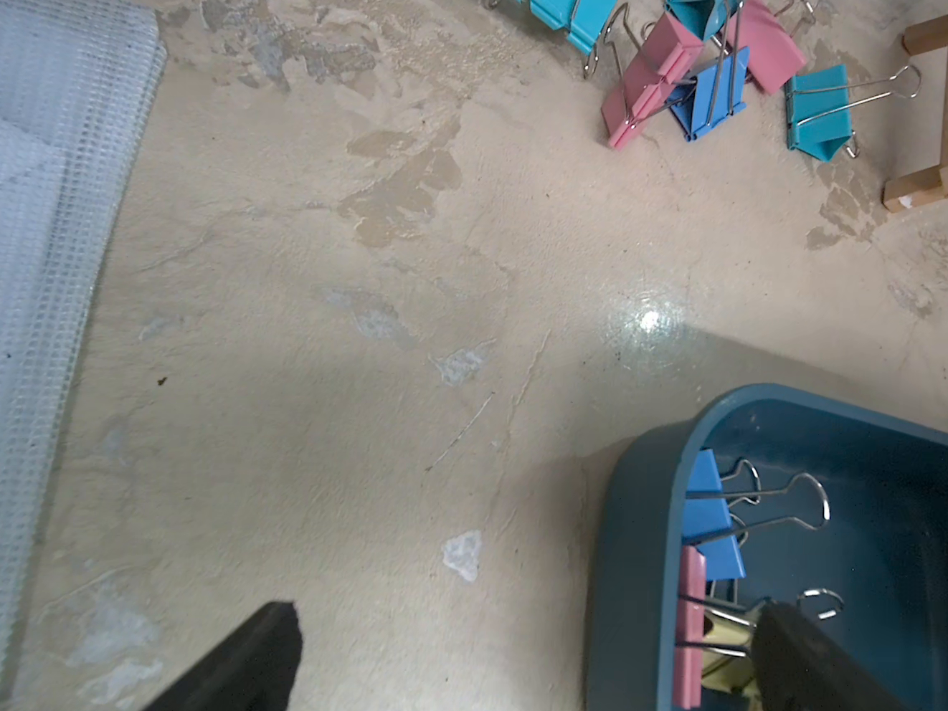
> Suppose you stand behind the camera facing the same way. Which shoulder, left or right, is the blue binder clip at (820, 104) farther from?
Left.
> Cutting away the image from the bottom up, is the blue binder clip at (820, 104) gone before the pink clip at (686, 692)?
No.
